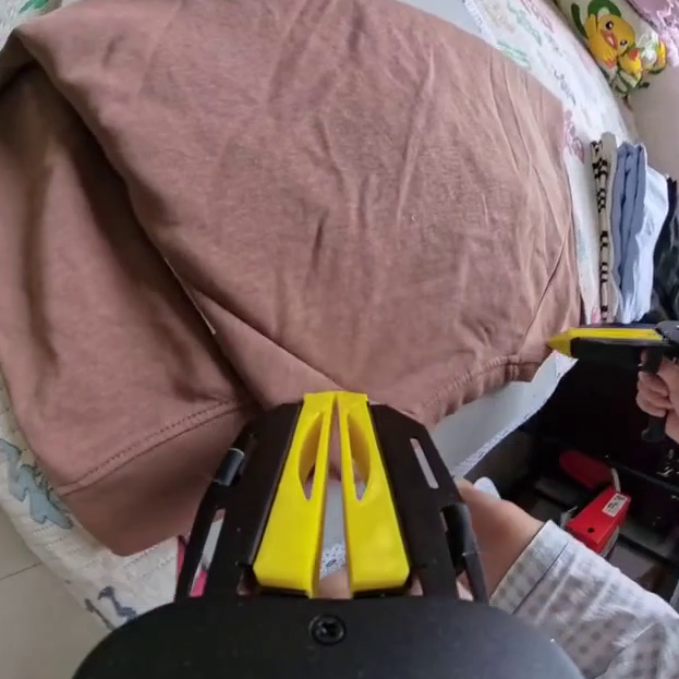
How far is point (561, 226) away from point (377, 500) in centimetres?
45.3

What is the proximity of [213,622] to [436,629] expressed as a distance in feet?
0.138

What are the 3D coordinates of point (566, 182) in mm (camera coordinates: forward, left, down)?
(369, -344, -257)

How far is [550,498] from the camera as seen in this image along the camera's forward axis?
3.680 ft

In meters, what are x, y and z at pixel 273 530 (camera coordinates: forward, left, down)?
(0.064, 0.016, 0.046)

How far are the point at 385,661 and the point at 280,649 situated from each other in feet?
0.061

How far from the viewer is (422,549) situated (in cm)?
5.9

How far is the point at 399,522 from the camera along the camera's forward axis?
0.221 ft

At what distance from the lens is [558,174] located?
35.1cm

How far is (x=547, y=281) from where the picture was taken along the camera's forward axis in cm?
31.2

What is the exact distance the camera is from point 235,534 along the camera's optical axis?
0.062m

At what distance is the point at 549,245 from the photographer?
316mm

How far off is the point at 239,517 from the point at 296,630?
34 mm

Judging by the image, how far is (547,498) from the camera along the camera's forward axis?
3.743ft

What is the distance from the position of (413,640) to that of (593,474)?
4.498 feet

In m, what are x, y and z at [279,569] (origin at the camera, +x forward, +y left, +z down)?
(0.055, 0.014, 0.050)

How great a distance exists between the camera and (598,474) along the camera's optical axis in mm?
864

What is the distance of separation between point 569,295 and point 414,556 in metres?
0.441
